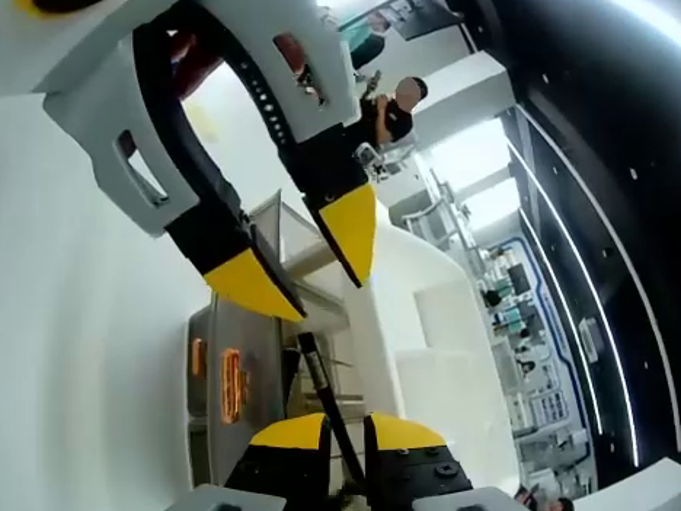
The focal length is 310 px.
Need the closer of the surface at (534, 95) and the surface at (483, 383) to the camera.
the surface at (483, 383)

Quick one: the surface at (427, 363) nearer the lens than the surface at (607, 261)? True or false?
true

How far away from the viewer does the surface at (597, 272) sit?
3.10 m

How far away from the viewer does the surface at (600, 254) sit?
2.89 m

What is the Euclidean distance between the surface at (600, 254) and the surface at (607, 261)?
0.18 m

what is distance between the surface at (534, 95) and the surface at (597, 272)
2.49 m

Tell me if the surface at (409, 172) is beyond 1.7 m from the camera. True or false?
true

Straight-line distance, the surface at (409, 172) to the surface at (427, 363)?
3.26 m

